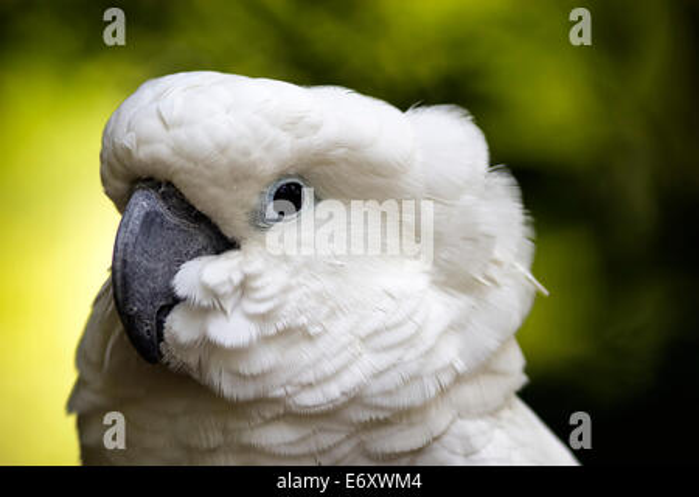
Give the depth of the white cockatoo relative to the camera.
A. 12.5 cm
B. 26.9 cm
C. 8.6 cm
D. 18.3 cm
B.

